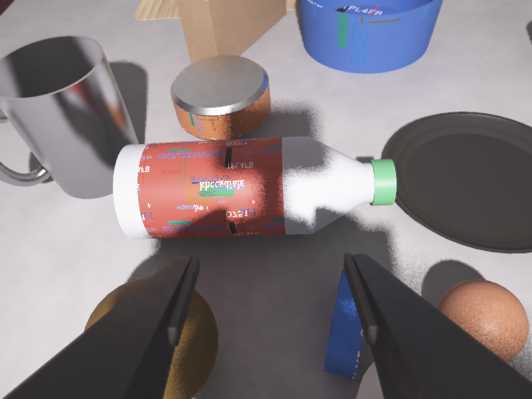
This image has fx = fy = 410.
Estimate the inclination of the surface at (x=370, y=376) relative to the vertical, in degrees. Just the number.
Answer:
90
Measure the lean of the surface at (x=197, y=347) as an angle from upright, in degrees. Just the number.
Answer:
27
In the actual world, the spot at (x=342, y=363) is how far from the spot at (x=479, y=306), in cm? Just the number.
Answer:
7.3
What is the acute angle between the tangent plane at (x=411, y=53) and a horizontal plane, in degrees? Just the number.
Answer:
85
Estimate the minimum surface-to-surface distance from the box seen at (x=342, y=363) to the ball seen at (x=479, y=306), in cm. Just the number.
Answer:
3.6
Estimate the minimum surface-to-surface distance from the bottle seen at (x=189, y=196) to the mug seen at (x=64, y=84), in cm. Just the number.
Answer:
2.1
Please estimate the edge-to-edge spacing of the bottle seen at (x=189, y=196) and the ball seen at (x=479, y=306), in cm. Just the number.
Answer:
6.1
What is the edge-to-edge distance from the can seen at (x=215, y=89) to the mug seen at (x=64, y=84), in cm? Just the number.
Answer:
3.9
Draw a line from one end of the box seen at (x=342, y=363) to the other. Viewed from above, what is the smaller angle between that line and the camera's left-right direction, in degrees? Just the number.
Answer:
74
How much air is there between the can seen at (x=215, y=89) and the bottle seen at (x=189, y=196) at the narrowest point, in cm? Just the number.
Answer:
4.7
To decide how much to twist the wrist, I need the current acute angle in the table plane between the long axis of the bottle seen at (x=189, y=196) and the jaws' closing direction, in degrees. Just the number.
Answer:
1
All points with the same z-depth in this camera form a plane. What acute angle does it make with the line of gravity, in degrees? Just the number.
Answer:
50
